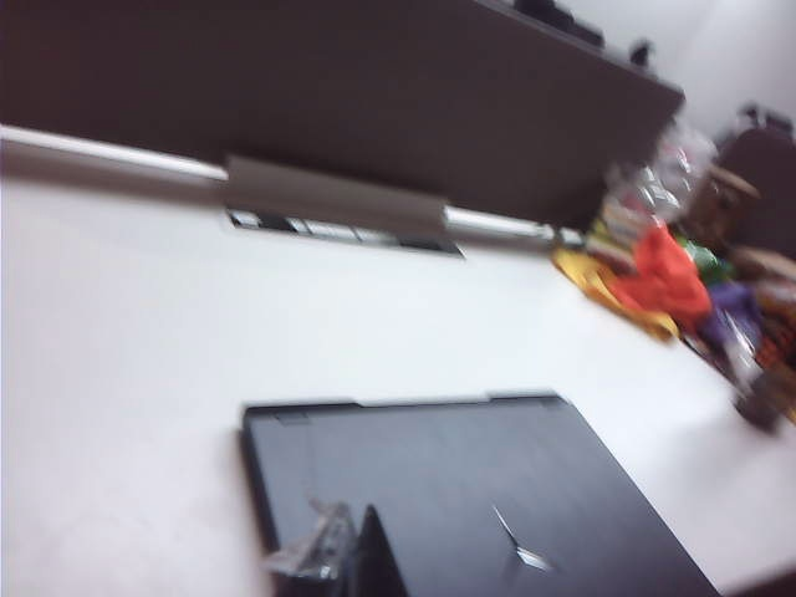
what's the forward distance to the lid @ (499, 484) from the fingertips along the gripper's pointing direction
Give it in cm. Just the number. -> 28.7
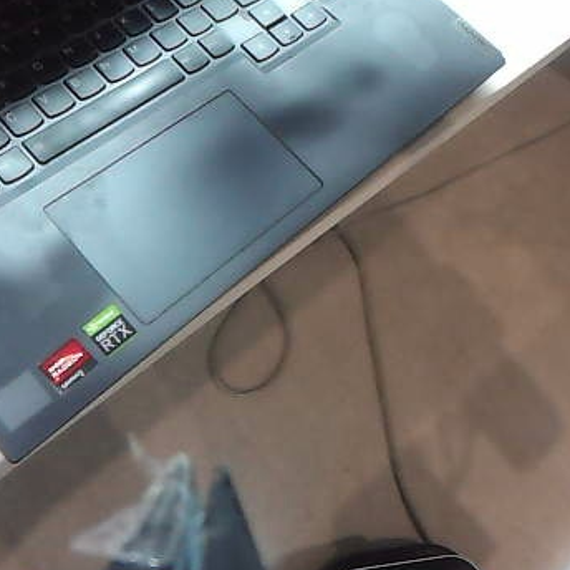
what's the forward distance to the touchpad @ (183, 204) from the fingertips along the gripper's pointing direction
Give it in cm. Just the number. -> 25.6
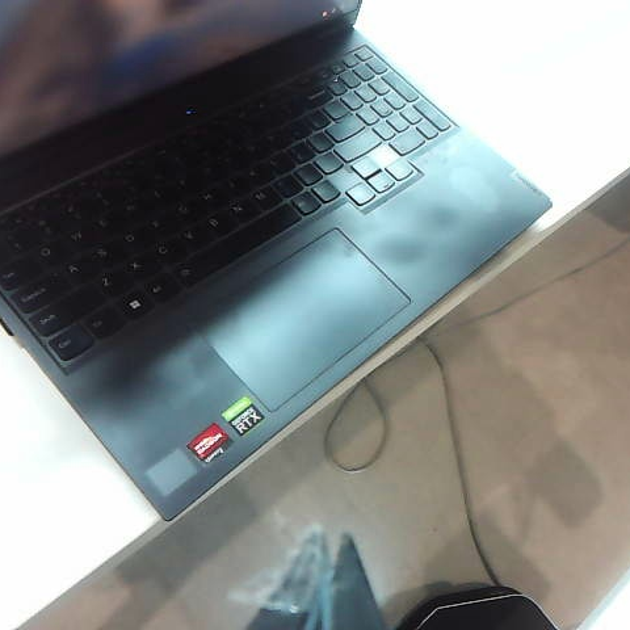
what's the forward distance to the keypad @ (192, 197) from the fingertips along the gripper's pointing direction
Give it in cm. Just the number. -> 31.9
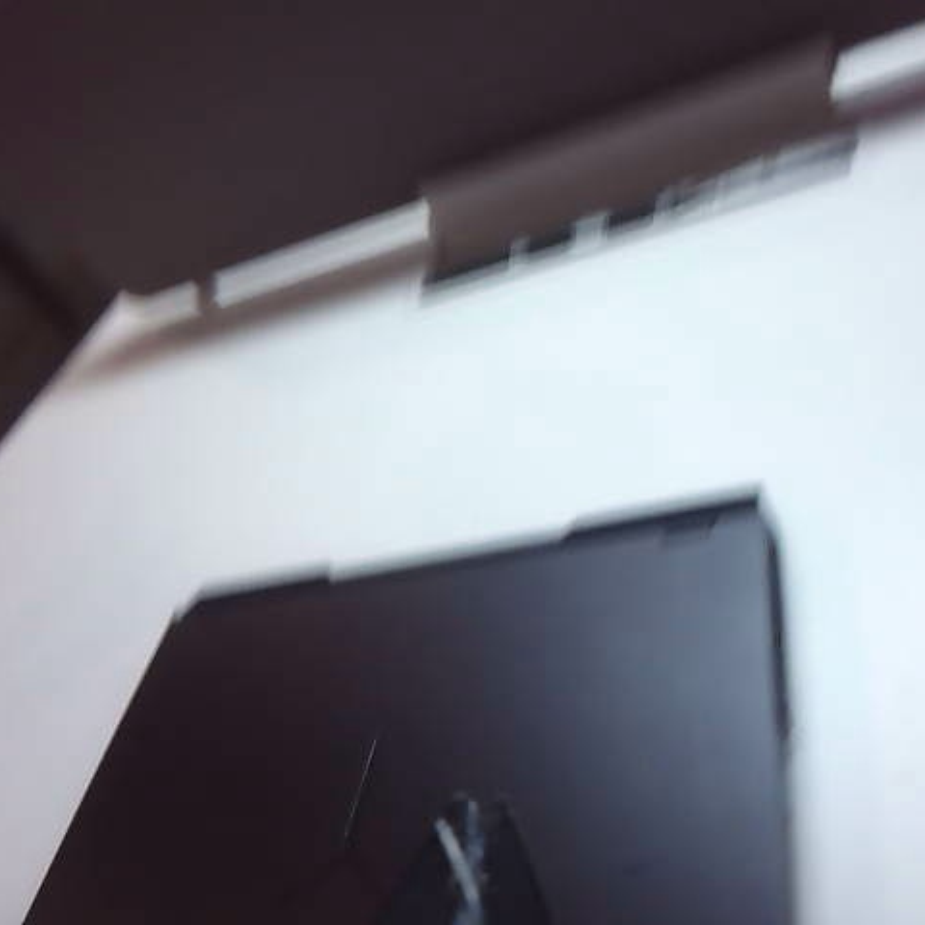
what's the forward distance to the lid @ (546, 656) from the fingertips along the gripper's pointing direction
Give it in cm. Just the number. -> 22.8
